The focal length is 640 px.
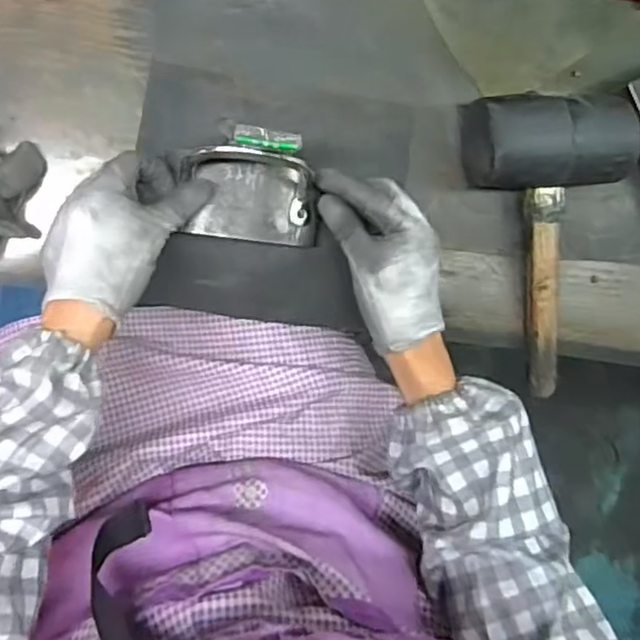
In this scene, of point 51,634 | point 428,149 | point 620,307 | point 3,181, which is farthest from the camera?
point 620,307

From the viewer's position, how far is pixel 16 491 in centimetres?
36.3

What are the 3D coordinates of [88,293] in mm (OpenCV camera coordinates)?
(-137, -18, 377)

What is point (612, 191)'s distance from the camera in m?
0.526

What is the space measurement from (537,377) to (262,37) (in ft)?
1.128

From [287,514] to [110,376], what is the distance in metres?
0.174

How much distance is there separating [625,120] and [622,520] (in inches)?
50.28

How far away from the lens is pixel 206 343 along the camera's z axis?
552mm

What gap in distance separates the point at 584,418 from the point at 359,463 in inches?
42.16

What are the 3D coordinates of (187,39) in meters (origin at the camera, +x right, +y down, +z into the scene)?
(-0.101, -0.214, 0.451)

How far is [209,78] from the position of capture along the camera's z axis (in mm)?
455

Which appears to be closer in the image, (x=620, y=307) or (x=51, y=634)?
(x=51, y=634)

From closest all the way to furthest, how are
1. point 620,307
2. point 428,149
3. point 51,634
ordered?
point 51,634, point 428,149, point 620,307

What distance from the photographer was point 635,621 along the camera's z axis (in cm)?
149.0

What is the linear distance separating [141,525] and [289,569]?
10.3 cm

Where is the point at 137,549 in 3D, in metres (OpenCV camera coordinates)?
(-0.122, 0.146, 0.460)

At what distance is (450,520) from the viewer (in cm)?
44.0

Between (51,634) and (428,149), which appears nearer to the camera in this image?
(51,634)

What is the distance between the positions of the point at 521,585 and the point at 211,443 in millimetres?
243

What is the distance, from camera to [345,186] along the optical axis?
1.451ft

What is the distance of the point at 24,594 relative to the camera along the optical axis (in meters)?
0.371

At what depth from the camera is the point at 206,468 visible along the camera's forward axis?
1.737 ft
